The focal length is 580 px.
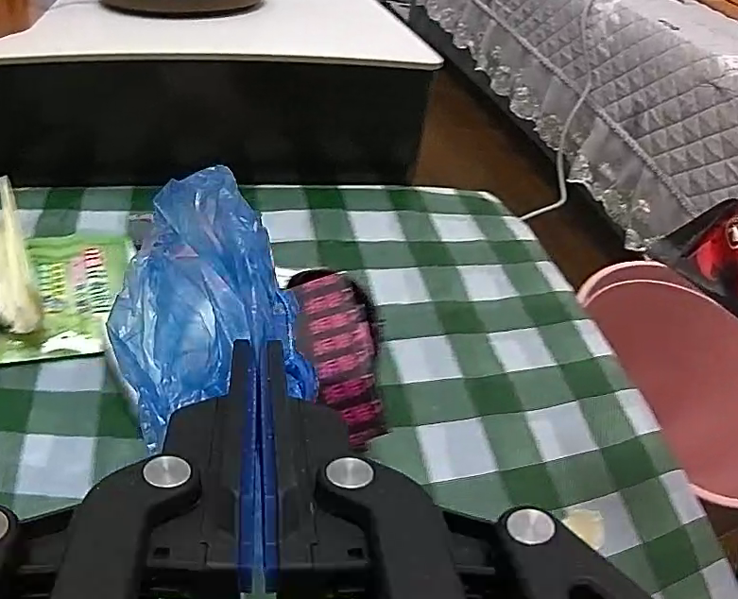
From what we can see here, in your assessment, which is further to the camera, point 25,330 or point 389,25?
point 389,25

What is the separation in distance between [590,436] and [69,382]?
259 mm

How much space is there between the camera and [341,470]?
8.3cm

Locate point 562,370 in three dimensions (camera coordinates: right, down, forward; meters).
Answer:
(0.109, 0.042, 0.314)

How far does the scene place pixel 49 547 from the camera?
0.221 feet

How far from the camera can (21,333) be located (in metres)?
0.244

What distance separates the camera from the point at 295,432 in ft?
0.312

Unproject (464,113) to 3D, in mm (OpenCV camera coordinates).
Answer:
(246, -447, 1375)

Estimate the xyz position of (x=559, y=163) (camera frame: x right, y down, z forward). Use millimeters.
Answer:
(379, -249, 1071)

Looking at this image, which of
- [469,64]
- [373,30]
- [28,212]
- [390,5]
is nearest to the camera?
[28,212]

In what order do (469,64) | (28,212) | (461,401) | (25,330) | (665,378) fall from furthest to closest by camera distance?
(469,64)
(665,378)
(28,212)
(461,401)
(25,330)

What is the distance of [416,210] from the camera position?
0.407 meters

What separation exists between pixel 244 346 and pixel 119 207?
0.278 meters

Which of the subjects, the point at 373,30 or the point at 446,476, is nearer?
the point at 446,476

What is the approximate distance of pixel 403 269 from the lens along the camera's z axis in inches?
14.14

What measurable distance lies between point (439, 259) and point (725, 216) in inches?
8.22

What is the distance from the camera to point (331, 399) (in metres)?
0.233

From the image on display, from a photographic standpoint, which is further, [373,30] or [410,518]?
[373,30]

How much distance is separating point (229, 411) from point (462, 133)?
4.220 ft

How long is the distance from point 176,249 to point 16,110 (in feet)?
0.882

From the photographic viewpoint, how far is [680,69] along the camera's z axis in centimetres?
72.6

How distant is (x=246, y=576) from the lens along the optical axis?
0.232 feet

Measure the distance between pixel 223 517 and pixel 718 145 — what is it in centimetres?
82.7
